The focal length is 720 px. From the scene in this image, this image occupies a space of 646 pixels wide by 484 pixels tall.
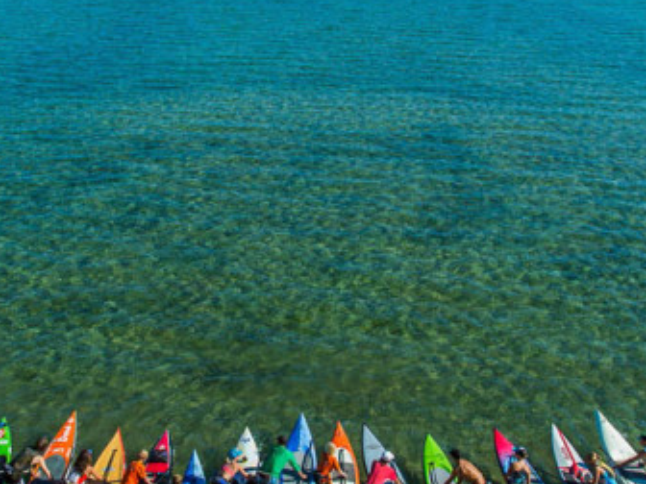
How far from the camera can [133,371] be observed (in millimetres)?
22989

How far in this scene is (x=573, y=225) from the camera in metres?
32.2

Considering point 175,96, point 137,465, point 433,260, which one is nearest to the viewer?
point 137,465

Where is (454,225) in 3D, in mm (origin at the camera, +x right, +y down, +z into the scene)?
(5734, -744, 32006)

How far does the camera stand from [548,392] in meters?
23.0

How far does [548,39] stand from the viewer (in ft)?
211

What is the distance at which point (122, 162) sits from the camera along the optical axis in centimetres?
3769

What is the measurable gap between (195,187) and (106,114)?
13295 mm

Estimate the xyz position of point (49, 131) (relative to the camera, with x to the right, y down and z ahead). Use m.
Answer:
(-16.31, -6.58, 41.41)

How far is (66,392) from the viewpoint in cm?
2206

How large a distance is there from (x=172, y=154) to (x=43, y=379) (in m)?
18.7

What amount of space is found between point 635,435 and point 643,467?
6.58 ft

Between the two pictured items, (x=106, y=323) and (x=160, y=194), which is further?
(x=160, y=194)

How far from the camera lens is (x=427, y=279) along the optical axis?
28152 millimetres

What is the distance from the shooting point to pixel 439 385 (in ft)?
75.8

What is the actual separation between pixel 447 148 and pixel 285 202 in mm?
11066

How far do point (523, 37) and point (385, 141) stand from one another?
30.6 meters

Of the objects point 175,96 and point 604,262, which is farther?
point 175,96

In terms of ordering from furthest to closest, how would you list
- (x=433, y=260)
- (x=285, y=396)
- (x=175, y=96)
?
(x=175, y=96) > (x=433, y=260) > (x=285, y=396)

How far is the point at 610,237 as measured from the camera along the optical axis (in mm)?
31325

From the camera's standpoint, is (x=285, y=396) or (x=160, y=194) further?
(x=160, y=194)

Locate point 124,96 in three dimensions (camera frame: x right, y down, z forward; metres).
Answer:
(-13.63, -9.94, 47.90)

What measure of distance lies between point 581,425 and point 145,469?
12588 millimetres
